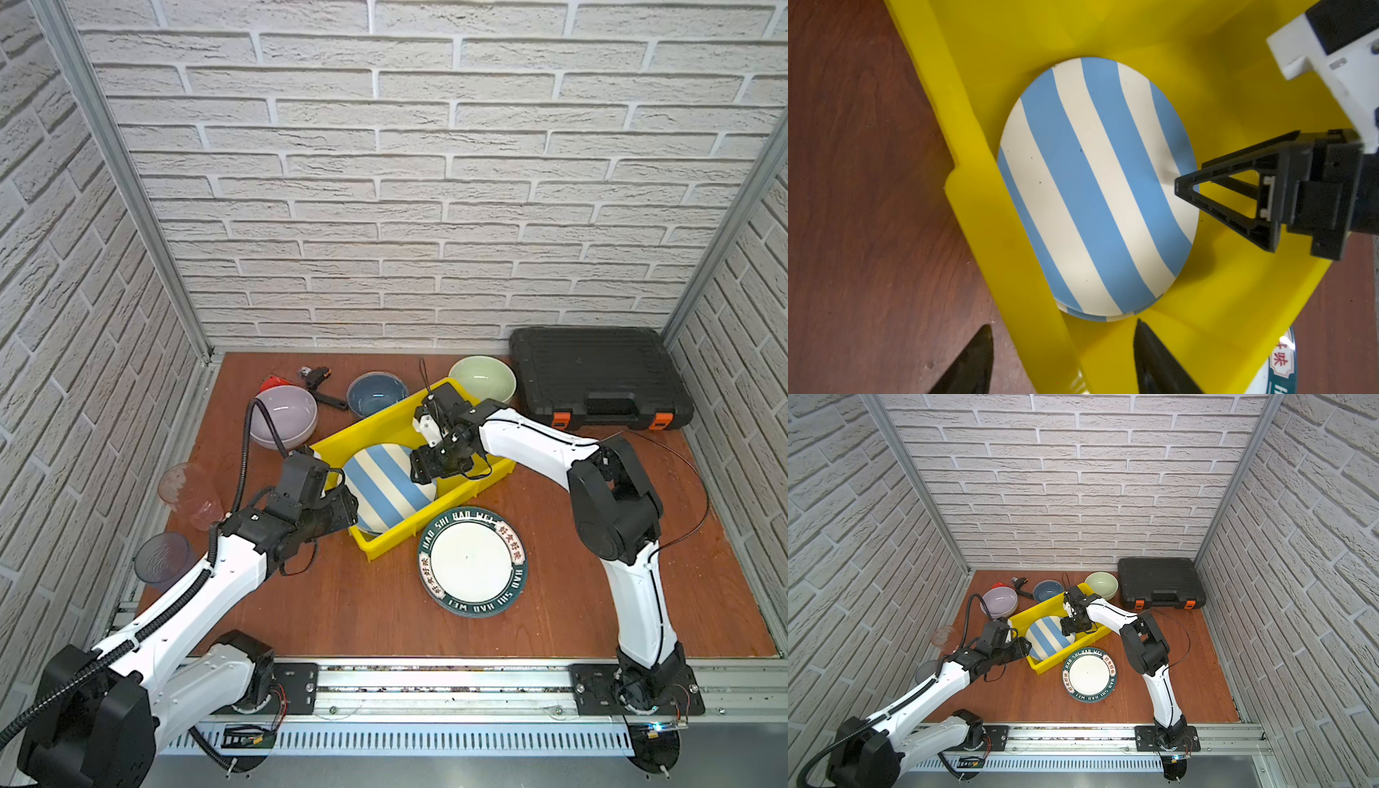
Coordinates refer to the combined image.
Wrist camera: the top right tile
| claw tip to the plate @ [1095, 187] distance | 12.3 centimeters |
